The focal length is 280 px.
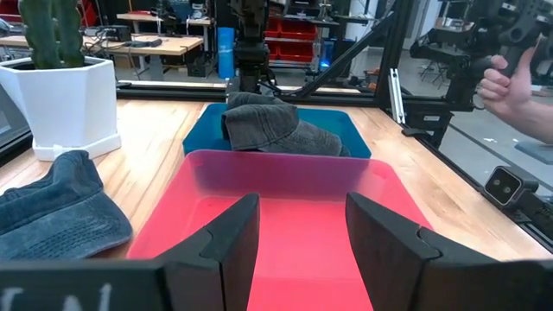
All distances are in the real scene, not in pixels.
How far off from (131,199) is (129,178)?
0.06 metres

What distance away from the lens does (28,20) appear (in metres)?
0.37

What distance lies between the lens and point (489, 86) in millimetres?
484

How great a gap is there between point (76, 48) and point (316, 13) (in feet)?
11.97

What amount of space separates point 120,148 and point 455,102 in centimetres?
86.3

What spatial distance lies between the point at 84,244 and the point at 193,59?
7.948ft

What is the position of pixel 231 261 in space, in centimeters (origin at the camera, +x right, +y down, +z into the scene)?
(-1.1, 2.4, 6.6)

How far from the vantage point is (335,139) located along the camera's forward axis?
425 millimetres

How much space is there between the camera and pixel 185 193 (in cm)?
32.5

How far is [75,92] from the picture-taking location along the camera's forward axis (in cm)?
40.5

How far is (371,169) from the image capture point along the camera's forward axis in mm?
359

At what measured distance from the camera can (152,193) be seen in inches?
15.09

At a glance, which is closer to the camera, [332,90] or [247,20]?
[247,20]

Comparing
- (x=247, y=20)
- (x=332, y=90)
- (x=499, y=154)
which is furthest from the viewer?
(x=499, y=154)

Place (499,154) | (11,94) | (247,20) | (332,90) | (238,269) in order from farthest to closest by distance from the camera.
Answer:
1. (499,154)
2. (332,90)
3. (247,20)
4. (11,94)
5. (238,269)

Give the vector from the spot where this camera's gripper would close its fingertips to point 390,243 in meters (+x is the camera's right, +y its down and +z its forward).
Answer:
(0.018, 0.003, -0.038)

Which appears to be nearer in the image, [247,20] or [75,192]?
[75,192]

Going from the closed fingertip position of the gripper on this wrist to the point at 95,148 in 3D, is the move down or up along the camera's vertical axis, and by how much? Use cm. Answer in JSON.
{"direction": "up", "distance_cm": 3.5}

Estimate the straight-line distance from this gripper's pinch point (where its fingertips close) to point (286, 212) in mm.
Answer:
255

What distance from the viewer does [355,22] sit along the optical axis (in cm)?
341.4

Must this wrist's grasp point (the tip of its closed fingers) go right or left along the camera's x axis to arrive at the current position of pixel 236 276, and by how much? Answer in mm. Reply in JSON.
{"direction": "left", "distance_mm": 21}

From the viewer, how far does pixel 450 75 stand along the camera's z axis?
791 mm

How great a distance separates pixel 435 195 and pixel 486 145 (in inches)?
112.00

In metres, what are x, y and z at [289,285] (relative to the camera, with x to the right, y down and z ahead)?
(0.010, 0.122, 0.266)

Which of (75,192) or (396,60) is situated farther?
(396,60)

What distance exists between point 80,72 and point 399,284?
480mm

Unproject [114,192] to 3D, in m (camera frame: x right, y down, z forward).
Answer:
(-0.225, 0.047, 0.380)
